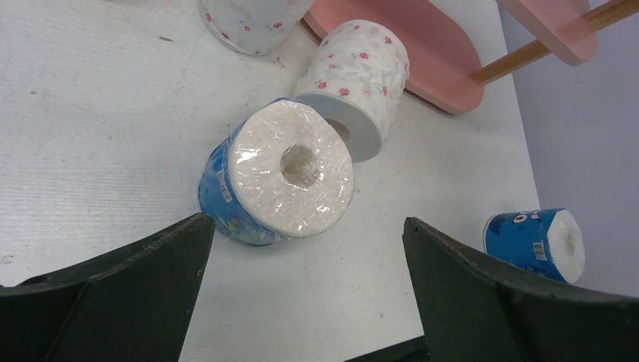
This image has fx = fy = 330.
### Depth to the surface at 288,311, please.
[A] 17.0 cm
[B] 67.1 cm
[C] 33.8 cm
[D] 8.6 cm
[C] 33.8 cm

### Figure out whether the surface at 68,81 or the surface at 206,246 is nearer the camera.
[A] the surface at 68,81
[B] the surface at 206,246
[B] the surface at 206,246

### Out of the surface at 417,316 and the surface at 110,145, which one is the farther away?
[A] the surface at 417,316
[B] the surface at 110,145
[A] the surface at 417,316

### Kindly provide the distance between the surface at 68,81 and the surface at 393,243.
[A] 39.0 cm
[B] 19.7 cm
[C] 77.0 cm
[A] 39.0 cm

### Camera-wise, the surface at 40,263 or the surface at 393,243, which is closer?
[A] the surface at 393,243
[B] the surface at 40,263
[B] the surface at 40,263

